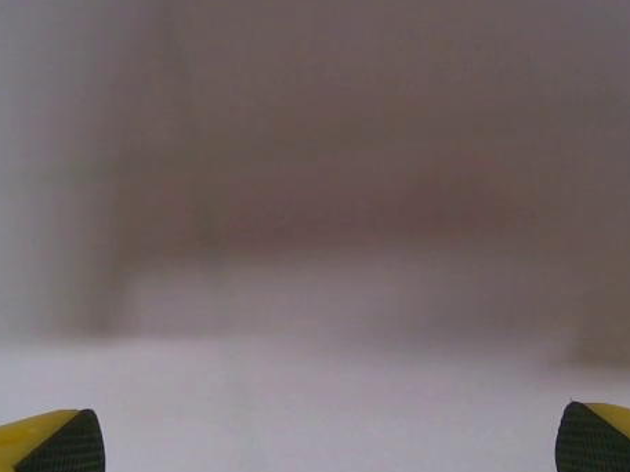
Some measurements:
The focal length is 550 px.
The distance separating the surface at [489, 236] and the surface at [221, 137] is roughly 2 inches.
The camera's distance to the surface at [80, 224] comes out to 4 inches.
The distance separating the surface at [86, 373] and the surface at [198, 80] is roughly 3 inches.
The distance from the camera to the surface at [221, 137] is 4 inches.
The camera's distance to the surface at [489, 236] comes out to 4 inches.
